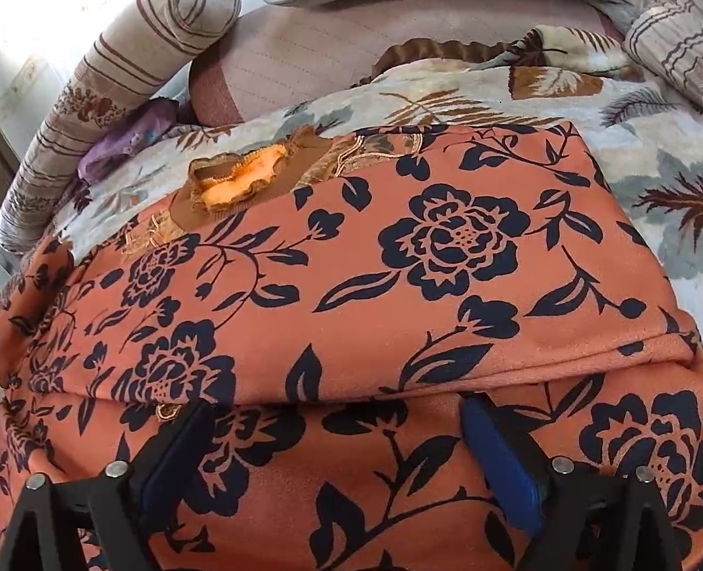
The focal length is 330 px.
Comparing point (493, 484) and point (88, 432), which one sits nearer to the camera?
point (493, 484)

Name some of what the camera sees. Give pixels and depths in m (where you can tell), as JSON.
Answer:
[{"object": "orange frilled collar", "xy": [237, 179], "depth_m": 0.239}, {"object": "leaf-print blanket", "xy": [674, 185]}, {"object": "purple cloth", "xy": [126, 142], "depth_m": 0.399}, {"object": "striped bolster", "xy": [114, 85], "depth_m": 0.302}]

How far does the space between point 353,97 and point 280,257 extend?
27.8 centimetres

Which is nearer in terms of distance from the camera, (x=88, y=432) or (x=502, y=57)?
(x=88, y=432)

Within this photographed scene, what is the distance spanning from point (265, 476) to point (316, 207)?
13.3 cm

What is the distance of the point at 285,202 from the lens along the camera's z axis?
0.608ft

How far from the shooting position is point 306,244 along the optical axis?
0.513 ft

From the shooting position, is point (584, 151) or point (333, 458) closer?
point (333, 458)

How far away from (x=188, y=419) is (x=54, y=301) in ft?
0.944

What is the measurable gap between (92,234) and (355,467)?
43.9 centimetres

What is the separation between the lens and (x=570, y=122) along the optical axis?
0.553 feet

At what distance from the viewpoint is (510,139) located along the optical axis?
17.7 centimetres

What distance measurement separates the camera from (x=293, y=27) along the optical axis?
1.159ft

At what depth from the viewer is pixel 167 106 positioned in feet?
1.402

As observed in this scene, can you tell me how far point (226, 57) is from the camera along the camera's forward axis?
38.4 cm

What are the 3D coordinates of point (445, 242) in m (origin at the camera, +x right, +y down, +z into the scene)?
(0.040, -0.019, 0.135)

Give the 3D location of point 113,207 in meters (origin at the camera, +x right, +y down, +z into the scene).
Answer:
(-0.338, -0.118, 0.370)

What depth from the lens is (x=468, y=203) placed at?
147 millimetres
